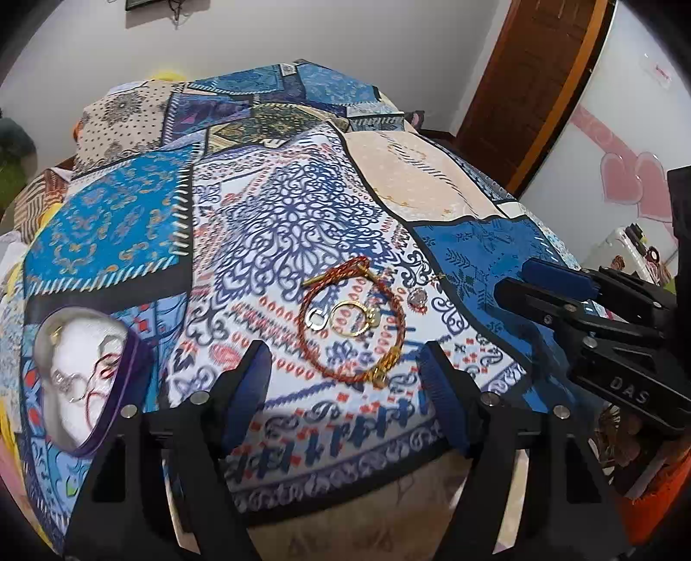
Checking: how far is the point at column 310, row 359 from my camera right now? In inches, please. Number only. 4.7
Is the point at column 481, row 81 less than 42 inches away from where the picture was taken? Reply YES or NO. NO.
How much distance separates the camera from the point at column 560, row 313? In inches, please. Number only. 3.8
